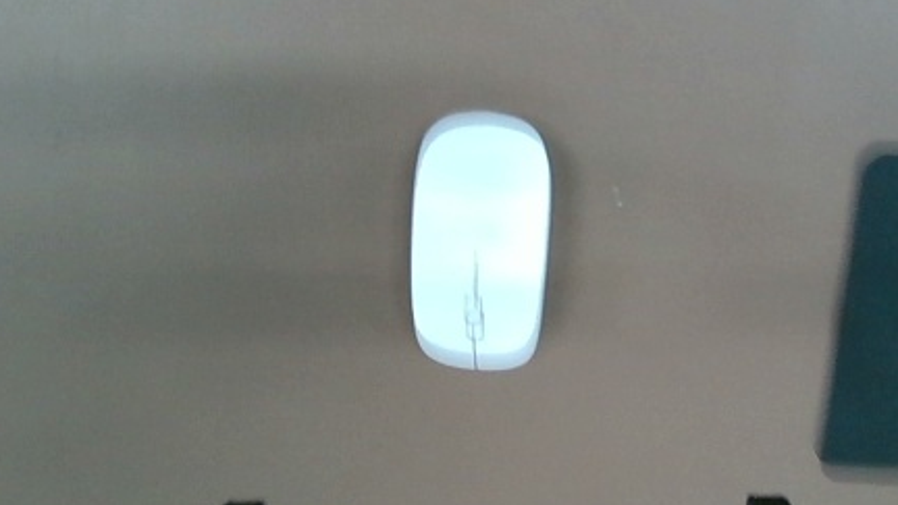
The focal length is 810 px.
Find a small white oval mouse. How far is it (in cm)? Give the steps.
Position in the image: (483, 167)
Endpoints: (481, 113), (481, 368)
Size in pixels = 368 − 113 = 255 px
True size ≈ 11.7 cm
Distance from the camera = focal length × true size ÷ size in pixels = 810 × 11.7 ÷ 255 = 37.2 cm
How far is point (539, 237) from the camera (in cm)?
35.3
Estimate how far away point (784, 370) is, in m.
0.38
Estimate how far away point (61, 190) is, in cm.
36.2
